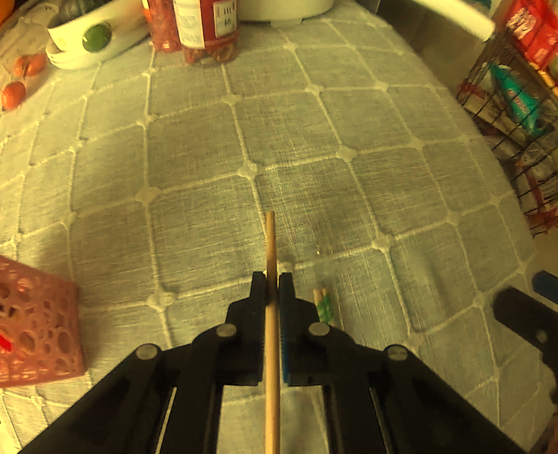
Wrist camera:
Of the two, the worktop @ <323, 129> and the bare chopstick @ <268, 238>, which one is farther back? the worktop
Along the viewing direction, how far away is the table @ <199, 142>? 17.1 cm
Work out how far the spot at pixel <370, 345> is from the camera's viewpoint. 13.6 cm
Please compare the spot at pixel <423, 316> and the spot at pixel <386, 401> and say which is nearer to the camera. the spot at pixel <386, 401>
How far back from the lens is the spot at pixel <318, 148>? 17.7 cm
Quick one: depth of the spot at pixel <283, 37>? 22.0 cm
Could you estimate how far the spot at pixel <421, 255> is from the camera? 15.7 cm
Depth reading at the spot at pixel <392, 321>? 14.1 cm
